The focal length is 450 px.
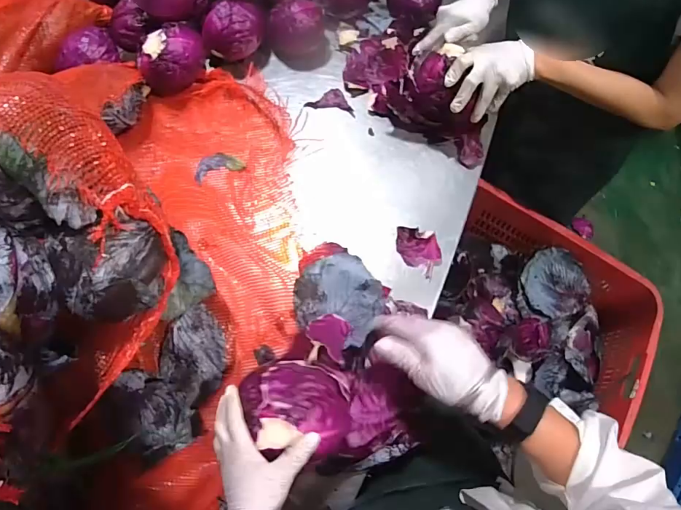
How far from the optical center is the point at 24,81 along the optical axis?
0.954 feet

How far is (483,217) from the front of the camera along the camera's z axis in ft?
3.42

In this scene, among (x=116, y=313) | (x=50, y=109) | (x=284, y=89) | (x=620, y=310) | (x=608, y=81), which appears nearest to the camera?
(x=50, y=109)

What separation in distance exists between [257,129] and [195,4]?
0.24 meters

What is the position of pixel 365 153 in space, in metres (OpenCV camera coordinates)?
(0.038, -0.153, 0.665)

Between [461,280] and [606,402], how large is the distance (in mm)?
440

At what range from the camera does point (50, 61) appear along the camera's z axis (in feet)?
2.11

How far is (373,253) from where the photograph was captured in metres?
0.60

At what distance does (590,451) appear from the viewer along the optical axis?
0.33 m

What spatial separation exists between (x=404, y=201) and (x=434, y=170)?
2.82 inches

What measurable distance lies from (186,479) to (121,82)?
577 millimetres

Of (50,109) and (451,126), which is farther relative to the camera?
(451,126)

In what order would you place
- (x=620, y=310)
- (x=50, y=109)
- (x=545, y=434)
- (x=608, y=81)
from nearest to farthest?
(x=50, y=109) → (x=545, y=434) → (x=608, y=81) → (x=620, y=310)

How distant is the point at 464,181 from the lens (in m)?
0.66

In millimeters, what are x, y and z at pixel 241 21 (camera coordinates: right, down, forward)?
(-153, -381, 640)

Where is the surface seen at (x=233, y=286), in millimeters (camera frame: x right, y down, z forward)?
(-142, 41, 579)

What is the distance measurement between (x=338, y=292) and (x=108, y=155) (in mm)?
335

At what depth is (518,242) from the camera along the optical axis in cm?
102.7

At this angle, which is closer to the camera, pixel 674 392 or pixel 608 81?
pixel 608 81

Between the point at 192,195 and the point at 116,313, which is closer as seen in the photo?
the point at 116,313

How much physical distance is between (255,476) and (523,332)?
27.72 inches

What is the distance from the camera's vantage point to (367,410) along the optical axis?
497 millimetres

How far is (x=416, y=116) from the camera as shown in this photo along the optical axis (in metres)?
0.64
